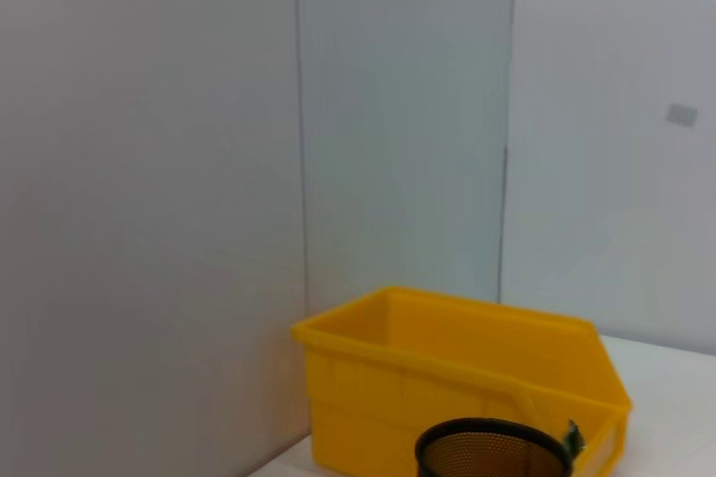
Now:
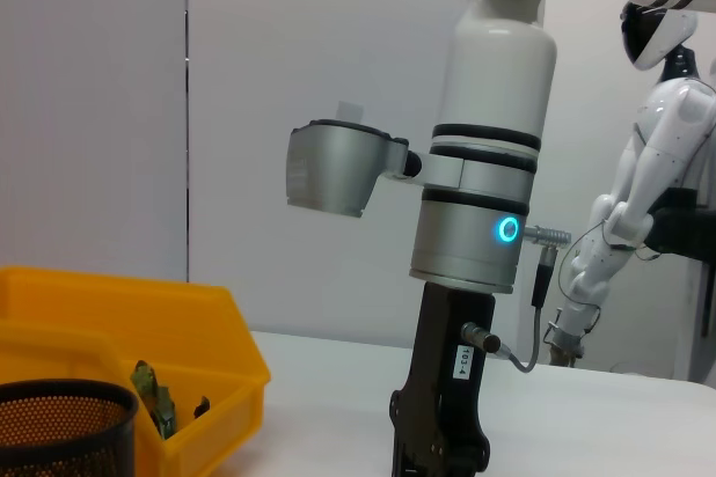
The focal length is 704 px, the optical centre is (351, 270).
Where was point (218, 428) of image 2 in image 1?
[599, 458]
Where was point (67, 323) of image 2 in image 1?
[439, 338]
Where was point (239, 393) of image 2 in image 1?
[609, 422]
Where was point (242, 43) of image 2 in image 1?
[569, 50]
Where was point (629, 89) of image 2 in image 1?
out of view
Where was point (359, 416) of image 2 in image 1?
[706, 438]
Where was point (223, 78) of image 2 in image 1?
[547, 85]
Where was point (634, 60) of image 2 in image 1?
out of view
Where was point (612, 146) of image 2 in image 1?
out of view
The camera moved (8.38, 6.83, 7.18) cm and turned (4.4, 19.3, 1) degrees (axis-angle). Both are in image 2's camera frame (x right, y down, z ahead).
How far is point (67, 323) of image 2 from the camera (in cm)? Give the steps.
Match in image 1: (439, 338)
Lens distortion: small
Without the rotation = (439, 338) rotated by (-4.4, -19.3, -1) degrees = (200, 396)
Shift in x = 200 − 67 = 133 px
Pixels from centre = 200 − 351 = -151 px
Depth = (focal length × move right − pixels from centre × move ahead) / shift = (704 × 8.38 − (-151) × 7.18) / 133 = (5899.52 − (-1084.18)) / 133 = 6983.7 / 133 = 52.5 cm
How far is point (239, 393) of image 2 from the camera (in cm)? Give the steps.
Match in image 1: (609, 422)
Lens distortion: small
Without the rotation = (609, 422) rotated by (-4.4, -19.3, -1) degrees = (366, 466)
Shift in x = 366 − 239 = 127 px
Pixels from centre = 366 − 351 = 15 px
Depth = (focal length × move right − pixels from centre × move ahead) / shift = (704 × 8.38 − 15 × 7.18) / 127 = (5899.52 − 107.7) / 127 = 5791.82 / 127 = 45.6 cm
